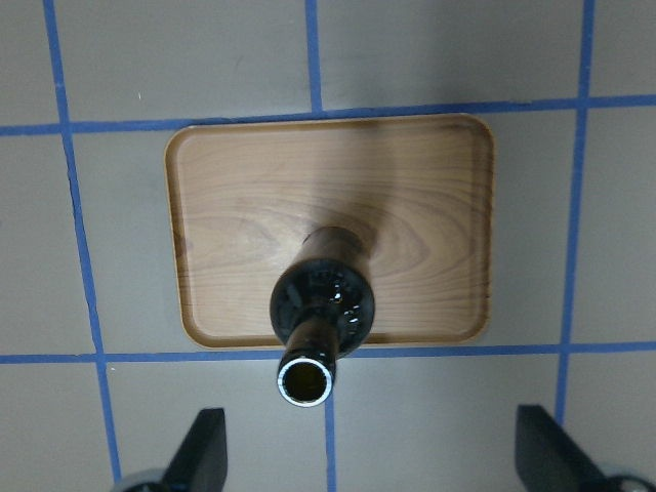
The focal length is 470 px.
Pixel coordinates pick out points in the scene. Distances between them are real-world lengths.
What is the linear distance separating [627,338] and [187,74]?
1.665 feet

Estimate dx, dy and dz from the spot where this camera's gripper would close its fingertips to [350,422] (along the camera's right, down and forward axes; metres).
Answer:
(0.007, 0.134, 0.353)

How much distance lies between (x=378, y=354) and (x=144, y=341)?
0.249m

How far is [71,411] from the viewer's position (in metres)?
0.524

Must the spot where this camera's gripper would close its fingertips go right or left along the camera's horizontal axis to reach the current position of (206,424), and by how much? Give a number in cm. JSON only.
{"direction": "left", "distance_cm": 4.7}

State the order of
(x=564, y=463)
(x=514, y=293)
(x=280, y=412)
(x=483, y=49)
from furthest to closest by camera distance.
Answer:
(x=280, y=412)
(x=514, y=293)
(x=483, y=49)
(x=564, y=463)

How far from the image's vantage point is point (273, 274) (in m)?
0.480

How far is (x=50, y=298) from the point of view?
49.6 cm

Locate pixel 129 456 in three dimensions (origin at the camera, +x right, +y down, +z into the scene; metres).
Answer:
(-0.229, 0.239, 0.534)

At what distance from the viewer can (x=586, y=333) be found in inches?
18.96

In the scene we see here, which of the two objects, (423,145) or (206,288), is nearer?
(423,145)

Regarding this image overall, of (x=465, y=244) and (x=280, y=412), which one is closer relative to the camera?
(x=465, y=244)

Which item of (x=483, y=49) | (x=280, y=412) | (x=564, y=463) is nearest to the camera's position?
(x=564, y=463)

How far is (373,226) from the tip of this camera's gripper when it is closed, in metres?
0.316

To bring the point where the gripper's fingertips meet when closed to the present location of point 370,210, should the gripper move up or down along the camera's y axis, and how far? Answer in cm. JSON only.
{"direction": "up", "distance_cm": 9.2}

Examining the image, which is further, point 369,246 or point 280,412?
point 280,412

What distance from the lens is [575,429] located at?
0.505 meters

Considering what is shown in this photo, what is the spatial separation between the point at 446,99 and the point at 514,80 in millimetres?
63

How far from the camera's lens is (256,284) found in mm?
483

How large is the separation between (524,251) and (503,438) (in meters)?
0.207

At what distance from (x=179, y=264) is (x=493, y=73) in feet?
1.158

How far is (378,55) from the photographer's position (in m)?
0.433

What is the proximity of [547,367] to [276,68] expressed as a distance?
404 mm

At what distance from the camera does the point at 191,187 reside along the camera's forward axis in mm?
464

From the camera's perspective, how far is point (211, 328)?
496 mm

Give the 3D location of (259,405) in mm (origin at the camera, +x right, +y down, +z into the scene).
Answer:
(-79, 174, 514)

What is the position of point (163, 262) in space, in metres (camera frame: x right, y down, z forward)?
(-0.172, 0.018, 0.483)
